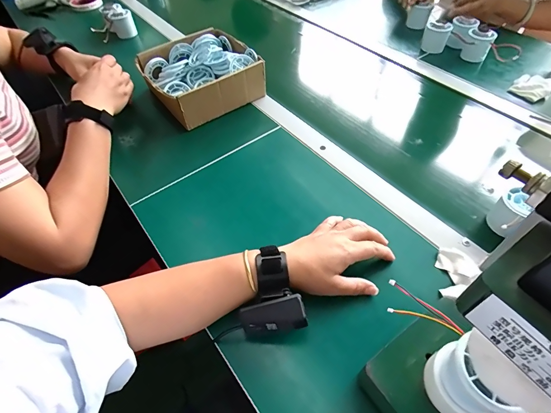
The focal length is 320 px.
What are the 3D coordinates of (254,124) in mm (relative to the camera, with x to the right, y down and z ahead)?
(-39, -151, 593)

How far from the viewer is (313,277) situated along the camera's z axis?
13.87 inches

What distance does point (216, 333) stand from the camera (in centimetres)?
35.9

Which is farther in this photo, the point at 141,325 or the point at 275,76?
the point at 275,76

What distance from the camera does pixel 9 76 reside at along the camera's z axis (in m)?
0.72

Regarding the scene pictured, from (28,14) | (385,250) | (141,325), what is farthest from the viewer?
(28,14)

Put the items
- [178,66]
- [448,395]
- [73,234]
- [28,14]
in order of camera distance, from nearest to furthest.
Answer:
[448,395]
[73,234]
[178,66]
[28,14]

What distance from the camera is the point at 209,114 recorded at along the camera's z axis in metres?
0.61

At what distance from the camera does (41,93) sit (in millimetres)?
831

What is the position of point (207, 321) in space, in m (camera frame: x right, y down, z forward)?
(-0.076, 0.130, 0.362)

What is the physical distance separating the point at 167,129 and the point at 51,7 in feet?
2.74

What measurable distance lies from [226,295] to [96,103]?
391 mm

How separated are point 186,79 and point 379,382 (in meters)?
0.63

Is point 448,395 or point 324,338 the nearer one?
point 448,395

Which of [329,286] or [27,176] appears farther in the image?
[27,176]

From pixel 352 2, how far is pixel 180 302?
3.774 feet

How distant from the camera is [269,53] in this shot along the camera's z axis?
1949 mm

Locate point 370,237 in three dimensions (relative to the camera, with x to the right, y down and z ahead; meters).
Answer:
(0.119, 0.039, 0.400)

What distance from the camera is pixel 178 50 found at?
26.96 inches

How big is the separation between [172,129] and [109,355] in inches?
21.61

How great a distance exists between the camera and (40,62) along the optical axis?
0.73 meters

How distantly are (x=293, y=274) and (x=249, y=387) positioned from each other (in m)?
0.13

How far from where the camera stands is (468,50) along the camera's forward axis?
29.09 inches
